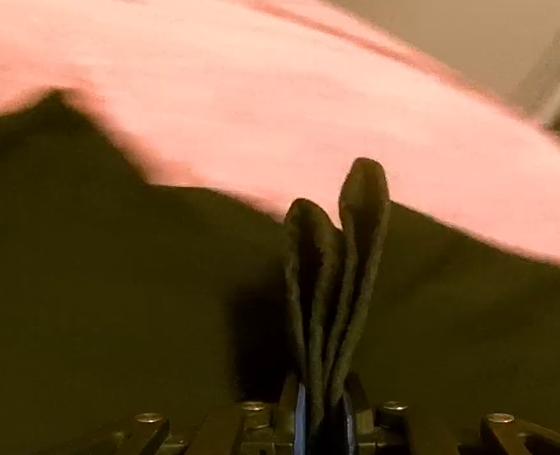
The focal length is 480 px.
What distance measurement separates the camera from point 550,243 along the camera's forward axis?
0.34m

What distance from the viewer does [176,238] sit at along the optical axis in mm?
215

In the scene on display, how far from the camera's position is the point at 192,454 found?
0.08 meters

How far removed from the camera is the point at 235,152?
0.28m

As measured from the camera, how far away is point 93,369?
6.29 inches

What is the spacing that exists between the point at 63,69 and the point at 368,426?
0.29 metres

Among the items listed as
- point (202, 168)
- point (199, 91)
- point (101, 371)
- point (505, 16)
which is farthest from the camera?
point (505, 16)

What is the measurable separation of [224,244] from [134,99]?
12.5 centimetres

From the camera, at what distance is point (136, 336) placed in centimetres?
17.5

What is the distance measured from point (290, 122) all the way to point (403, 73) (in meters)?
0.19

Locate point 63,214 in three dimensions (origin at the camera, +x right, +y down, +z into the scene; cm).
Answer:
(-9.8, -0.7, 20.1)

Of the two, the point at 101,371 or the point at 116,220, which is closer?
the point at 101,371

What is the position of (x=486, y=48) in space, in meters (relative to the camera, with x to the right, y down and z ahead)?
(0.793, -0.720, 1.671)

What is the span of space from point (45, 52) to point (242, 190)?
0.18 meters

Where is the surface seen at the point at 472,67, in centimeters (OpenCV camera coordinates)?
(75.5, -65.6, 174.0)

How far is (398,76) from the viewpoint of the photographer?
442 mm

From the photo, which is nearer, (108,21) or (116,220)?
(116,220)

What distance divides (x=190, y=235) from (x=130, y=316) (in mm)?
52

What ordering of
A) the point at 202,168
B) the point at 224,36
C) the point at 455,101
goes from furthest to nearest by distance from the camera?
1. the point at 455,101
2. the point at 224,36
3. the point at 202,168

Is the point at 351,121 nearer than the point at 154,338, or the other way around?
the point at 154,338

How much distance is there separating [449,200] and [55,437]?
285 mm

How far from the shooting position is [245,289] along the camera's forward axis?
20.9 centimetres

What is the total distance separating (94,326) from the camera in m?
0.17
